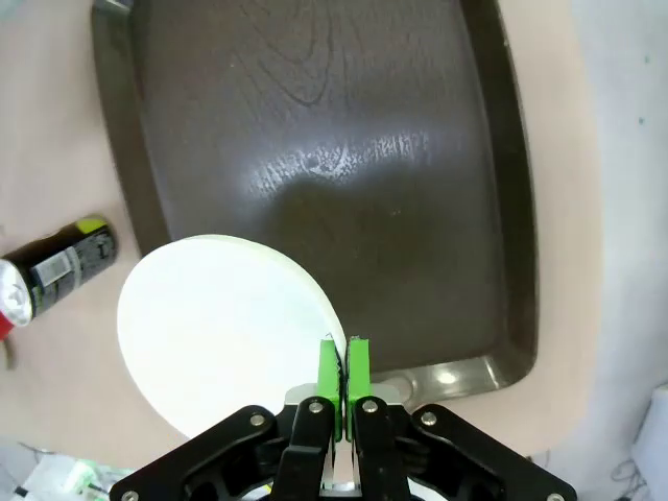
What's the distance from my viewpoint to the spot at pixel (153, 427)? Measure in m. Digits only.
0.370
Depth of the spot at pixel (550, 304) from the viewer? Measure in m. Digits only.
0.273
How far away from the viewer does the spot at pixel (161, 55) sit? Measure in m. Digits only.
0.238
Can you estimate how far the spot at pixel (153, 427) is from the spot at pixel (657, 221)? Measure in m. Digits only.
1.619
